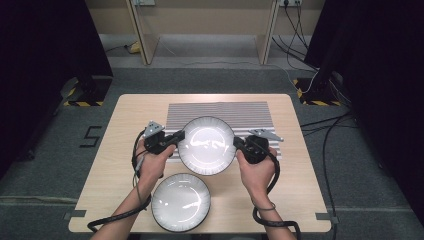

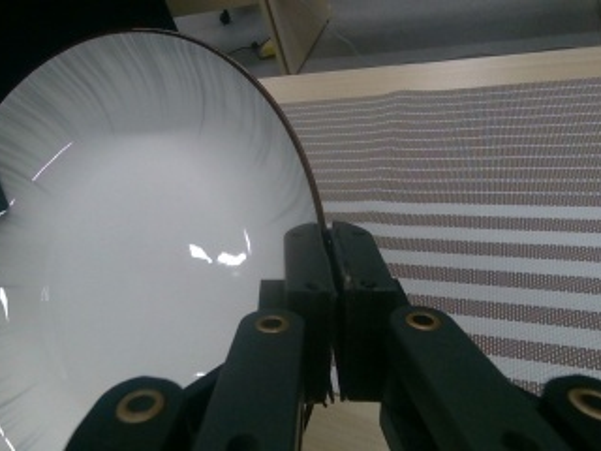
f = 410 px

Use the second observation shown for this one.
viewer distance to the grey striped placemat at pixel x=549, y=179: 0.299 m
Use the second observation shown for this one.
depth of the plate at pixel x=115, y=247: 0.178 m
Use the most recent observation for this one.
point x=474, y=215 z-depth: 0.296 m
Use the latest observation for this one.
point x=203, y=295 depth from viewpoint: 0.164 m
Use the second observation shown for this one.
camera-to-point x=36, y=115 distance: 0.170 m
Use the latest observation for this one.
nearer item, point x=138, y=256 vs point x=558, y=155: point x=138, y=256
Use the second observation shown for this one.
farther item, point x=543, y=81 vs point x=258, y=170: point x=543, y=81
